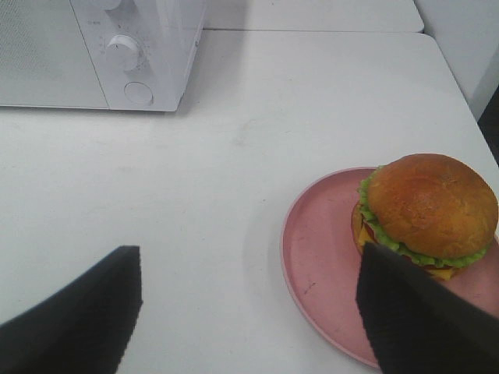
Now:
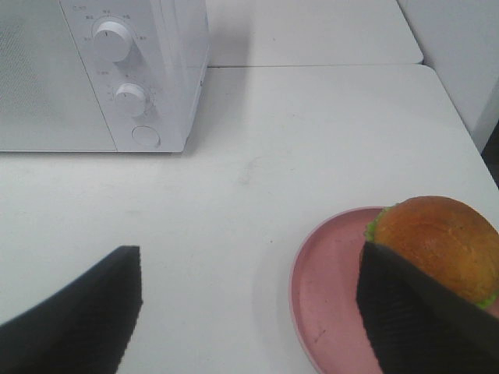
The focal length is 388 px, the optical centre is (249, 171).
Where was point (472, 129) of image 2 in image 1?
[470, 98]
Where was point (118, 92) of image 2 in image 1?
[109, 43]
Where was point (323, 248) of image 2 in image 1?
[316, 207]
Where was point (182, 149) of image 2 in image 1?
[175, 109]
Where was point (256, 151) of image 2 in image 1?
[251, 113]
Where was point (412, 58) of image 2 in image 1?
[413, 26]
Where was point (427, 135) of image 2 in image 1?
[424, 102]
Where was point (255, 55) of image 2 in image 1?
[252, 19]
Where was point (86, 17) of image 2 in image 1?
out of view
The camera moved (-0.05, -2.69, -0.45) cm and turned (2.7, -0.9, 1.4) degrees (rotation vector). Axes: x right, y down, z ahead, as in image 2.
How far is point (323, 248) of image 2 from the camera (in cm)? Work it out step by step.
Match in image 1: (316, 207)
Lens distortion: small
Corrected for the turn = (316, 207) rotated by (-2.7, 0.9, -1.4) degrees = (324, 224)
Disparity in y = 224 - 248 = -24 px
Pixels from centre = 224 - 171 = 53 px
Depth = (focal length × move down - pixels from centre × move ahead) / disparity = (388 × (-2.69) - 53 × (-0.45)) / (-24) = (-1043.72 - (-23.85)) / (-24) = -1019.87 / (-24) = 42.5 cm
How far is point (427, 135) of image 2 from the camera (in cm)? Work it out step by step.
Match in image 1: (424, 102)
Lens distortion: small
Corrected for the turn = (424, 102) rotated by (-2.7, 0.9, -1.4) degrees = (429, 116)
Disparity in y = 116 - 135 = -19 px
Pixels from centre = 116 - 171 = -55 px
Depth = (focal length × move down - pixels from centre × move ahead) / disparity = (388 × (-2.69) - (-55) × (-0.45)) / (-19) = (-1043.72 - 24.75) / (-19) = -1068.47 / (-19) = 56.2 cm
